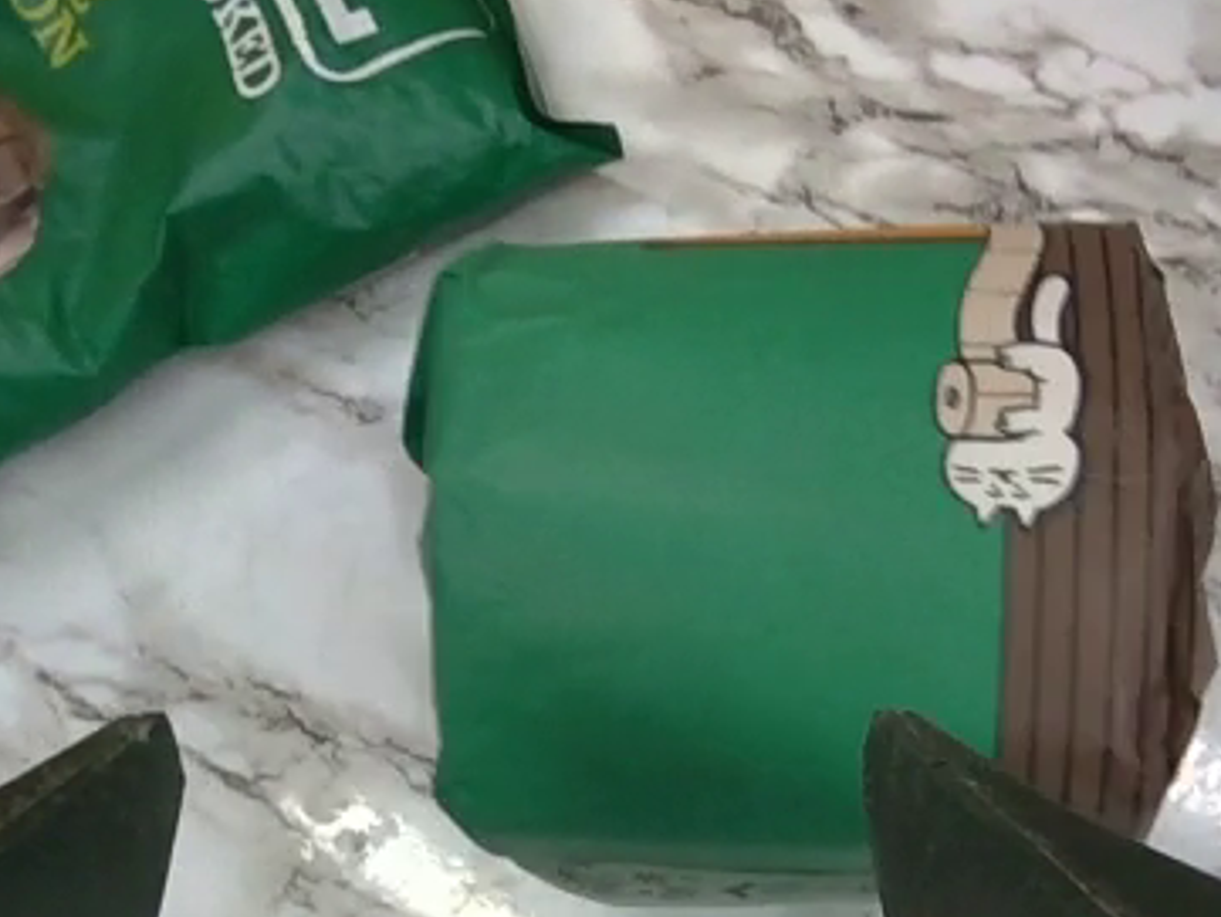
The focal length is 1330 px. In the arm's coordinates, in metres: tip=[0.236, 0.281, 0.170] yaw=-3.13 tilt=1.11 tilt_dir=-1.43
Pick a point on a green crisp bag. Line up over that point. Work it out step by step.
Green crisp bag: pixel (140, 62)
Going straight down, the gripper lands at: (629, 785)
Error right in the picture ~ -0.126 m
Error up in the picture ~ 0.177 m
Picture right, in the arm's axes = (cos(yaw), sin(yaw)) = (cos(-3.13), sin(-3.13)) = (-1.000, -0.012)
Picture up, in the arm's axes = (-sin(yaw), cos(yaw)) = (0.012, -1.000)
Move = error right * picture right + error up * picture up = -0.126 * (-1.000, -0.012) + 0.177 * (0.012, -1.000) = (0.128, -0.175) m
Goal = tip + move = (0.236, 0.281) + (0.128, -0.175) = (0.364, 0.106) m
Distance to move = sqrt(0.128**2 + (-0.175)**2) = 0.217 m
Lined up already (within 0.02 m)? 0.217 >= 0.02, so no
